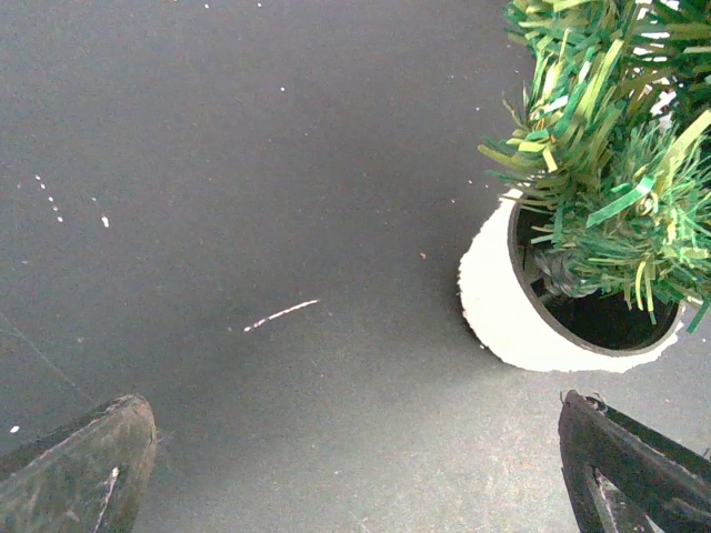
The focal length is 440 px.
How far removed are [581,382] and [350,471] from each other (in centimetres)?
14.9

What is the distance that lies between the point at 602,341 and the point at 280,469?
17.5 cm

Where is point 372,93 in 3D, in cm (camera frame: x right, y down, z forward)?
(1.1, -12.1, 29.9)

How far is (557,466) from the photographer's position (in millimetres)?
236

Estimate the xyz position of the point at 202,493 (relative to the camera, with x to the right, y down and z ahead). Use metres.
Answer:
(-0.068, 0.099, 0.191)

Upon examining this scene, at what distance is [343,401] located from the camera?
22.0cm

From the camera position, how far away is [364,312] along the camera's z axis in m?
0.240

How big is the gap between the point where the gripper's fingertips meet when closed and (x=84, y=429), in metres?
0.052

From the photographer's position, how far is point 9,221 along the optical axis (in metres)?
0.212

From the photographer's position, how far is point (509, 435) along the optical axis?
23.5 centimetres

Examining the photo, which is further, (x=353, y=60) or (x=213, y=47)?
(x=353, y=60)

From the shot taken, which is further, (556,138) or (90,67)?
(90,67)

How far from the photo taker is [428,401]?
23.1cm

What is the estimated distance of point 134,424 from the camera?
86mm

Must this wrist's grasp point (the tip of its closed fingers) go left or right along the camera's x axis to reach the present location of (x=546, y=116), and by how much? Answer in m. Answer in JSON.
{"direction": "right", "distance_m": 0.042}

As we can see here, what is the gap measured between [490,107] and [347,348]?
21.4 centimetres

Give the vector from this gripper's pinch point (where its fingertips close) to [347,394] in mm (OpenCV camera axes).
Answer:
(-6, 31, 126)

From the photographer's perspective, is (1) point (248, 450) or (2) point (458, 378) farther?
(2) point (458, 378)

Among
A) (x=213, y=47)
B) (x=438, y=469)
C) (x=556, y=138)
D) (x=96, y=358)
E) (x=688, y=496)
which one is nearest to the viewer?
(x=688, y=496)

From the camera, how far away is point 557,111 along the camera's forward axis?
9.5 cm

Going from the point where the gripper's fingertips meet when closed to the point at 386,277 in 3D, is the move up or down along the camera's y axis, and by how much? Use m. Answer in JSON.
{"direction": "up", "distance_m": 0.029}

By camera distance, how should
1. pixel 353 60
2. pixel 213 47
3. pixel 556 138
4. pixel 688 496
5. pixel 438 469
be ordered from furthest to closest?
pixel 353 60, pixel 213 47, pixel 438 469, pixel 556 138, pixel 688 496

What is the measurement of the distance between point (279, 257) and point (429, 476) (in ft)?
0.452

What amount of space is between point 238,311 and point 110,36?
19.2 cm

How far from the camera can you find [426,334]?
0.245 m

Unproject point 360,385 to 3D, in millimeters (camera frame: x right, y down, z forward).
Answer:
(2, 60, 225)

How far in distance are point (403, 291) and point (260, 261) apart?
0.082 m
